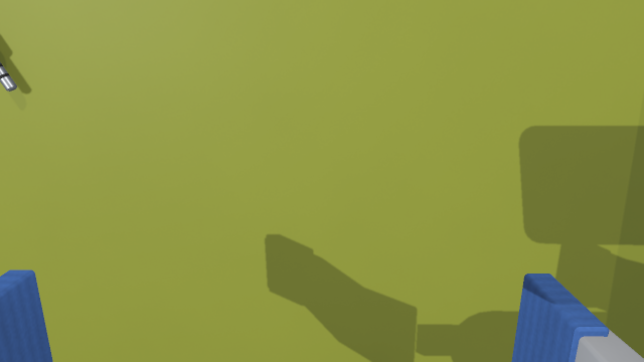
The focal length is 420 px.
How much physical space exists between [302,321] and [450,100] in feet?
0.345

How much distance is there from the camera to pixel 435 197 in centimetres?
15.8

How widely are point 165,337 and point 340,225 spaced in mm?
89

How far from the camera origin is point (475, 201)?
158 millimetres

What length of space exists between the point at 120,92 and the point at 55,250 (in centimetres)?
7.0

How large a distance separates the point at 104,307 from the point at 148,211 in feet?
0.158

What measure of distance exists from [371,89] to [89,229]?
120mm

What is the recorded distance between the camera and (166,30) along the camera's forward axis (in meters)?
0.141

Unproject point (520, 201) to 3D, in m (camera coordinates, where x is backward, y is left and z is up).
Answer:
(-0.158, -0.075, -0.008)

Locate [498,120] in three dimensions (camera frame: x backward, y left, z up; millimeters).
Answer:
(-149, -63, 22)

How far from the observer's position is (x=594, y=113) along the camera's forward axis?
0.148 meters

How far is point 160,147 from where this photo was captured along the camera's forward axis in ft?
0.501

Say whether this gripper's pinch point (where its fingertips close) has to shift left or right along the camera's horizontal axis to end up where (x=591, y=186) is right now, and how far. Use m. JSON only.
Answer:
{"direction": "right", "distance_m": 0.109}

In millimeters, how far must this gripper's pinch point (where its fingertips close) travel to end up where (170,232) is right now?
87

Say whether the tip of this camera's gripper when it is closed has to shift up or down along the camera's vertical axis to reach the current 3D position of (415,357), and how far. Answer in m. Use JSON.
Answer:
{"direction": "down", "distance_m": 0.045}

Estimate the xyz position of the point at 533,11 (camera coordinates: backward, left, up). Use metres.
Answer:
(-0.138, -0.070, 0.056)

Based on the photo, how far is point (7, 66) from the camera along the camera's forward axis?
0.145 meters

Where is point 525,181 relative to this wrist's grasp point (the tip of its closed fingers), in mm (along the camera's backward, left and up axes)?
(-64, -85, 30)

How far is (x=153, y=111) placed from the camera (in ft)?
0.488

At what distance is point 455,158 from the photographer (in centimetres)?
15.3

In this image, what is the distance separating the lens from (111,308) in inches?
6.80

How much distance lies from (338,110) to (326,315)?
0.277ft

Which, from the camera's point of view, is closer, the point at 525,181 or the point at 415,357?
the point at 525,181
